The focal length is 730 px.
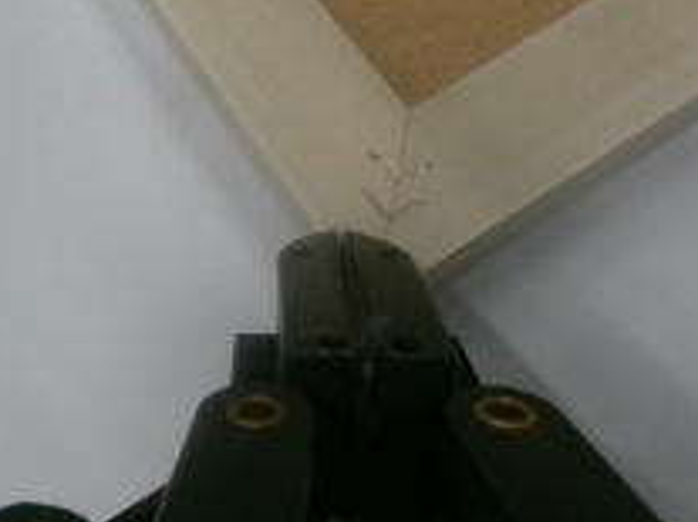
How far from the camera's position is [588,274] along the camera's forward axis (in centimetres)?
14.1

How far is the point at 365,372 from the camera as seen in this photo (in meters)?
0.081

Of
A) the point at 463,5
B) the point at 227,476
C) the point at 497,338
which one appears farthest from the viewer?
the point at 463,5

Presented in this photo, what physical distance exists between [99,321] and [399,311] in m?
0.085

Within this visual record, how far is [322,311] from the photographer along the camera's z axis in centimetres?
8.9

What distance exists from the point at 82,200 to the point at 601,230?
108 millimetres

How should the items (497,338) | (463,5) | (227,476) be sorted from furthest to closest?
(463,5)
(497,338)
(227,476)

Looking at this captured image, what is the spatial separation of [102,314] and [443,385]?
9.4 cm

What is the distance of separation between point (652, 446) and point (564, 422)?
0.075m

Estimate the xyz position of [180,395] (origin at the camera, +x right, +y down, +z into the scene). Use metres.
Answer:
(-0.034, 0.027, 0.145)

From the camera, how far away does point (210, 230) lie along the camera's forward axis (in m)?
0.156

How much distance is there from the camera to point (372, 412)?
81 millimetres

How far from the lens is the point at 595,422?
0.141 m

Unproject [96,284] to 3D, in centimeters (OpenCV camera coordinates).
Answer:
(-5.5, 0.5, 15.3)

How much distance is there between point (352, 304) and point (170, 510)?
39 millimetres

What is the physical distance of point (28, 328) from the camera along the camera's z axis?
150 millimetres

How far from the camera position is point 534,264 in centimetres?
14.1

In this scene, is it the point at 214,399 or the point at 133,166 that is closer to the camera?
the point at 214,399

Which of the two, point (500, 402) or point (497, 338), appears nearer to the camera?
point (500, 402)

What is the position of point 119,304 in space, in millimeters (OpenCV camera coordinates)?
(-49, 9, 151)

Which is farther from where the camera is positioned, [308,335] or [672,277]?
[672,277]

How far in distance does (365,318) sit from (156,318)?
75 mm

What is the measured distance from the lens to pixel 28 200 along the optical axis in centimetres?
15.9
